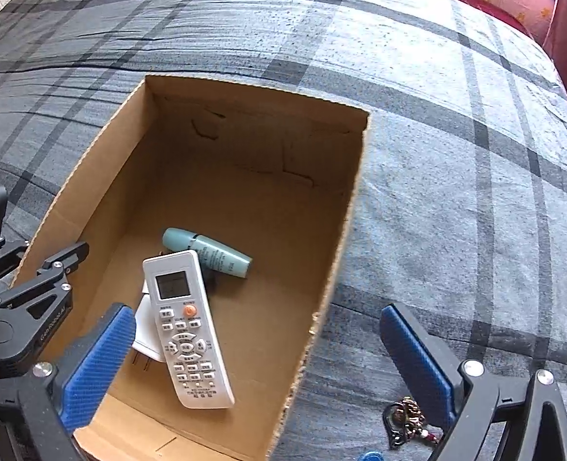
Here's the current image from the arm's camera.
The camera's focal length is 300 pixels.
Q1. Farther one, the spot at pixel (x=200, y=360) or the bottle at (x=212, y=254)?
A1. the bottle at (x=212, y=254)

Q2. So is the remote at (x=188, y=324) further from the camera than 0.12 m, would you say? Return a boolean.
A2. true

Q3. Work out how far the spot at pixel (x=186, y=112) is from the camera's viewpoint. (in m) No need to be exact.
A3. approx. 0.27 m

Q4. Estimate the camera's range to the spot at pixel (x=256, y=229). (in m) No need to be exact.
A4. approx. 0.29 m

